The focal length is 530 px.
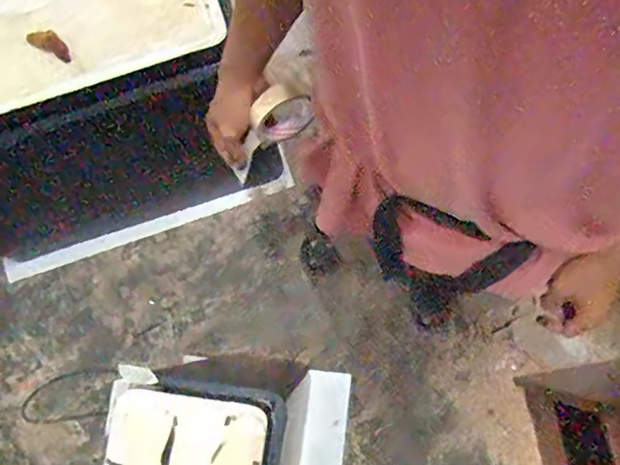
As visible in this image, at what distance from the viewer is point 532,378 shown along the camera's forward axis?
1.331 metres

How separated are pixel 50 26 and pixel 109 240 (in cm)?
72.6

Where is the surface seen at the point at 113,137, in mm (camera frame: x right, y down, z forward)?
(-342, -163, 933)

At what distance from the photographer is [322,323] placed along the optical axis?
1.390 meters

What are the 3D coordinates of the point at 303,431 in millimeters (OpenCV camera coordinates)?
(-16, 499, 1301)

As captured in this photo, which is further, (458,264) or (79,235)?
(79,235)

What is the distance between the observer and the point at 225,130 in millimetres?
655

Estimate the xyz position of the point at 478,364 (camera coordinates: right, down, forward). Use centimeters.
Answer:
(44.2, 34.7, 135.4)

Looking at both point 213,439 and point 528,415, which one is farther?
point 528,415

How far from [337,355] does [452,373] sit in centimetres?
30.5

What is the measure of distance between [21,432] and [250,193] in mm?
857

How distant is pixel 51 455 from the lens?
1.359 meters

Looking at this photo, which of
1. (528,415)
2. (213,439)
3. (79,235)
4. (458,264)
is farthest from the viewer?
(79,235)

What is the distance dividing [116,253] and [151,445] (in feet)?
2.695

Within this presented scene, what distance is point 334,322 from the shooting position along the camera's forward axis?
4.548ft

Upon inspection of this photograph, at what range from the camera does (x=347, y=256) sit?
4.715 ft

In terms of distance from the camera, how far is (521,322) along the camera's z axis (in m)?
1.353

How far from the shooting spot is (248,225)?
1.458 meters

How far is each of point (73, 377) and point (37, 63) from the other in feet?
2.867

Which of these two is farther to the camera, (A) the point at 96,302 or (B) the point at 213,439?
(A) the point at 96,302

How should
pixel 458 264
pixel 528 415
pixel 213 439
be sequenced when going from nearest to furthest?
pixel 458 264 < pixel 213 439 < pixel 528 415

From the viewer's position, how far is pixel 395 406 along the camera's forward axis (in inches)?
53.14

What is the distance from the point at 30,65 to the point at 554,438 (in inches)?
55.07
